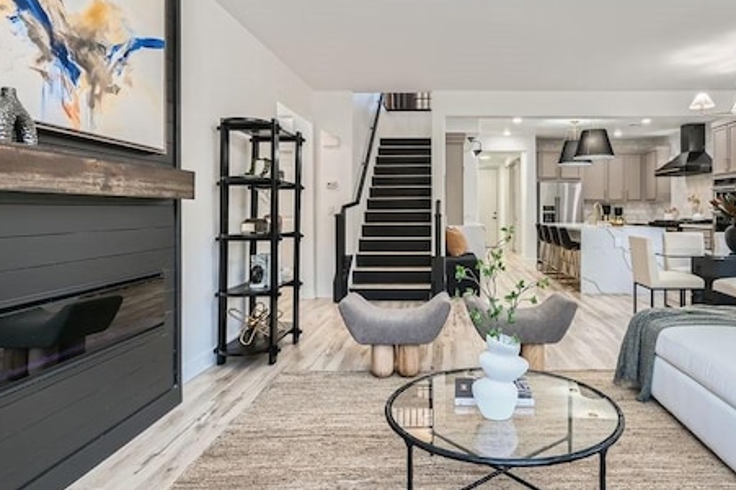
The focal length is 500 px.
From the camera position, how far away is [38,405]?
7.29 ft

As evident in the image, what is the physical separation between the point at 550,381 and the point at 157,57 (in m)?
2.72

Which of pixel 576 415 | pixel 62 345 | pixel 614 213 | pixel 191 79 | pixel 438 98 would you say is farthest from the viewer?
pixel 614 213

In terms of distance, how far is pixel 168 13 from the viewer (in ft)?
10.0

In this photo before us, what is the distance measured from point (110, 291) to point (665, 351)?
10.0ft

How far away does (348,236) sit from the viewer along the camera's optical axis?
23.3ft

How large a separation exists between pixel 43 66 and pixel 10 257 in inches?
30.2

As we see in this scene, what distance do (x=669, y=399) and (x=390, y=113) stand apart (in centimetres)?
869

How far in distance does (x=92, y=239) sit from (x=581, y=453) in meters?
2.27

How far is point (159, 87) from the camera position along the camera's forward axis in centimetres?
295

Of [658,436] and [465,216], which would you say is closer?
[658,436]

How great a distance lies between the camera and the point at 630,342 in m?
3.20

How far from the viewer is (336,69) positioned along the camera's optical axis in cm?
578

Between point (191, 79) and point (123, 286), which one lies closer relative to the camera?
point (123, 286)

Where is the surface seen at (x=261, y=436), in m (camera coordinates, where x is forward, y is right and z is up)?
(2.78, -0.54, -1.01)

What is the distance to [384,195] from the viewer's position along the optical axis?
8.54m

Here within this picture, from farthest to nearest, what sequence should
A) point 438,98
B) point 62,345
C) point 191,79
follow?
point 438,98
point 191,79
point 62,345

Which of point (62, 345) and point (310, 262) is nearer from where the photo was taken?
point (62, 345)

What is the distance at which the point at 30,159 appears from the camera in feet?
6.39

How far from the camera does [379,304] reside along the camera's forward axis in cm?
632

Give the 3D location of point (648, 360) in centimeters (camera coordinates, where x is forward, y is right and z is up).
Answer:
(301, 176, -72)

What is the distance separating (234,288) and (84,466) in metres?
1.90

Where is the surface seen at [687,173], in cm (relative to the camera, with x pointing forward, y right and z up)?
(792, 537, 119)
